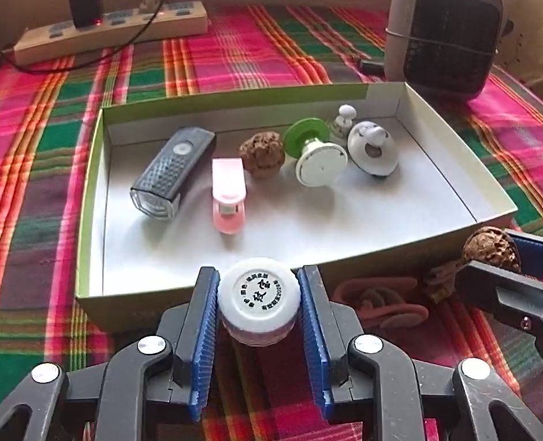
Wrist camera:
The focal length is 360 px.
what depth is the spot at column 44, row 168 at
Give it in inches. It's roughly 8.6 in from the lens.
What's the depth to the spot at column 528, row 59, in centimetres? It's about 57.8 cm away.
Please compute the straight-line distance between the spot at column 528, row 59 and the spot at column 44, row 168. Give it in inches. 34.6 in or so.
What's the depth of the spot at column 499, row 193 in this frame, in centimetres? 19.0 cm or so.
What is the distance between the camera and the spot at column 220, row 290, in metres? Depth: 0.109 m.
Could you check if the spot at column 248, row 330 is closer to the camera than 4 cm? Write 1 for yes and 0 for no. 0
